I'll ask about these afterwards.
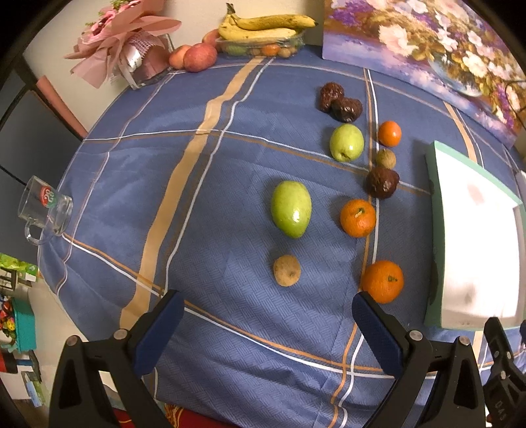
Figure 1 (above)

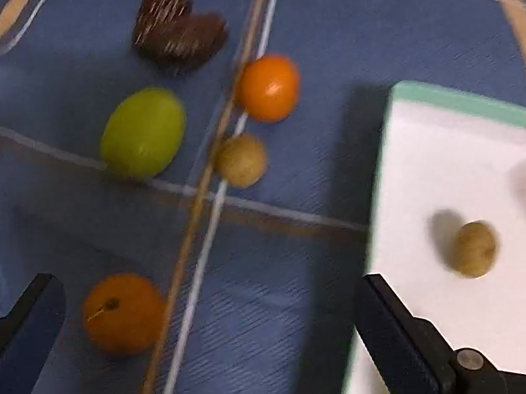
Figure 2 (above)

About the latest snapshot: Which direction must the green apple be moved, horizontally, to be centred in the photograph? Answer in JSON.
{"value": "right"}

